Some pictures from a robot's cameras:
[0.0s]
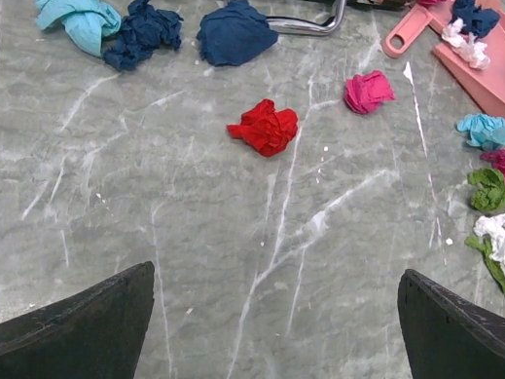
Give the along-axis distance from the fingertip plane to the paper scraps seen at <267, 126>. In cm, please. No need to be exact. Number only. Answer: 14
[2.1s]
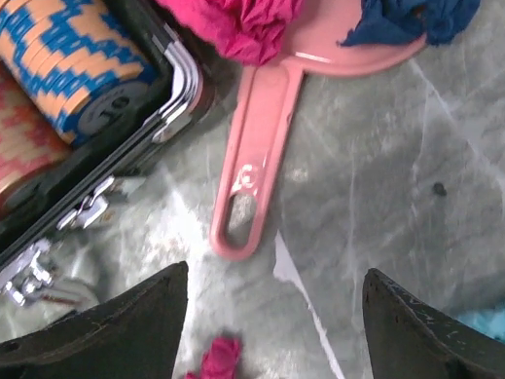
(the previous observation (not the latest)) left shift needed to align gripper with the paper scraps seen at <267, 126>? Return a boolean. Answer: true
